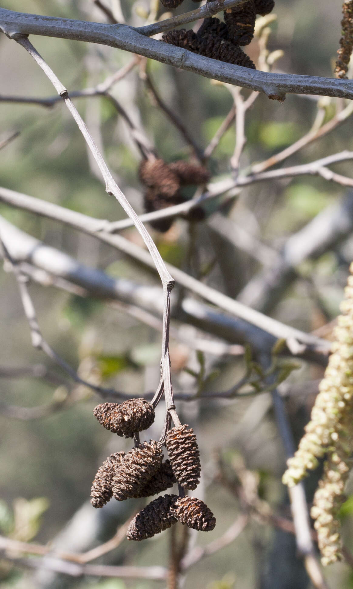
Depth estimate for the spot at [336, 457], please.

I'd say 275 mm.

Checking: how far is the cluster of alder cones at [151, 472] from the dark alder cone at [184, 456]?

approx 12 mm

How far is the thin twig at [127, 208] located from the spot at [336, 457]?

~143 mm

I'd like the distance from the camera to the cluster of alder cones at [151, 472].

The depth is 203 mm.

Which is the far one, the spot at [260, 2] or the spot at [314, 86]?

The spot at [260, 2] lies farther out.

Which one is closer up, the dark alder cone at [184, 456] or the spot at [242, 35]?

Should be the dark alder cone at [184, 456].

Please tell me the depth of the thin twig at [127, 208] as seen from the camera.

I'd say 192 mm.

